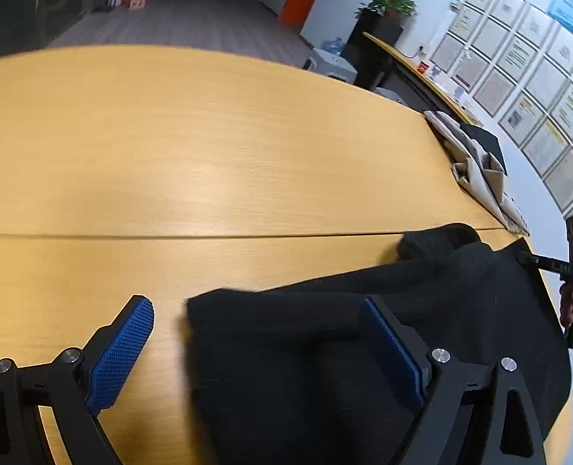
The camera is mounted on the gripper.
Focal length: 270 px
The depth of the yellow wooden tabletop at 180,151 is 24.1 centimetres.
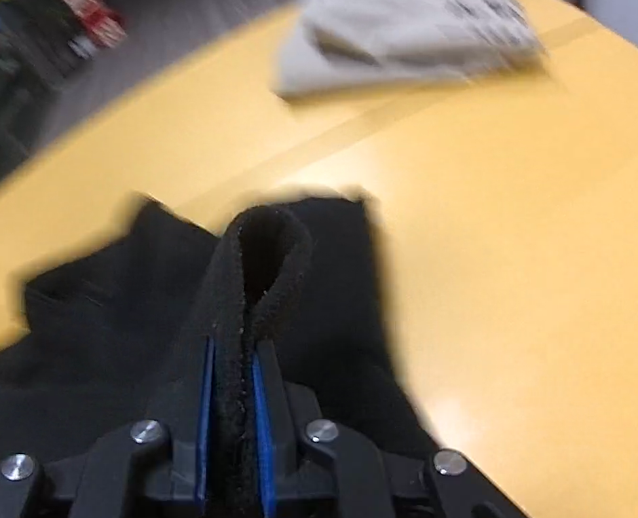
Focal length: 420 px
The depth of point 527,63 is 39.3 centimetres.
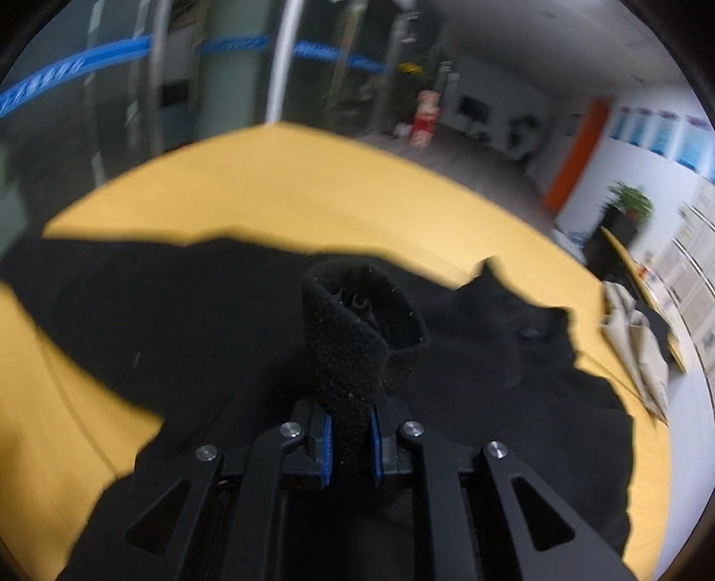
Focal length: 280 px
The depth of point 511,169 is 501.0 centimetres.
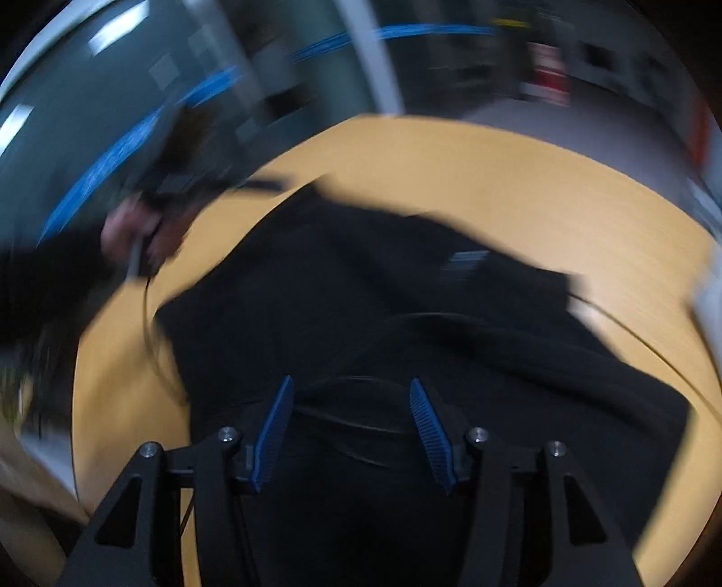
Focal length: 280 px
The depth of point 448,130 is 48.2 centimetres.
